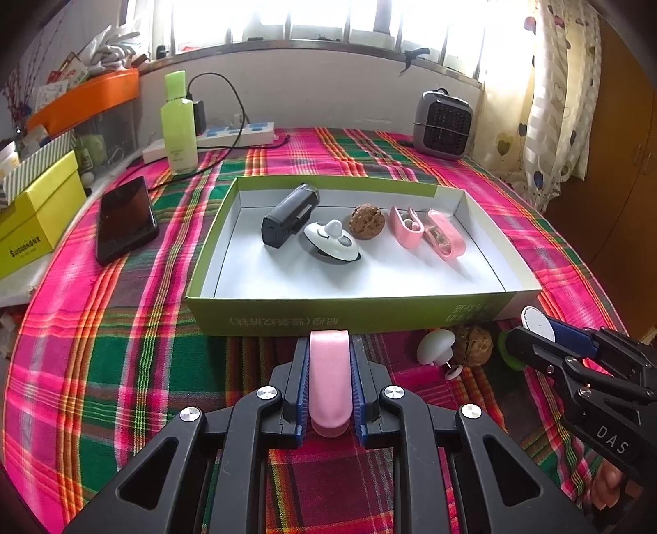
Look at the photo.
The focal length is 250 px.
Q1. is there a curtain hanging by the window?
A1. yes, there's a light patterned one on the right.

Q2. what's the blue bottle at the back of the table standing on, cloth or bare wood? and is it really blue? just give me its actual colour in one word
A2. green

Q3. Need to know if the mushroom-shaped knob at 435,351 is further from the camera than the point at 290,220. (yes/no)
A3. No.

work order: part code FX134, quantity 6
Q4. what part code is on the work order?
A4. it's FX134

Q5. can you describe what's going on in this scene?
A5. a gripper with black jaws is holding a pink object over a table with a bright plaid cloth. in front of it is a shallow green and white box with a few small items inside, and a phone, a green bottle and a small dark device sit around it. there's a window with a patterned curtain at the back.

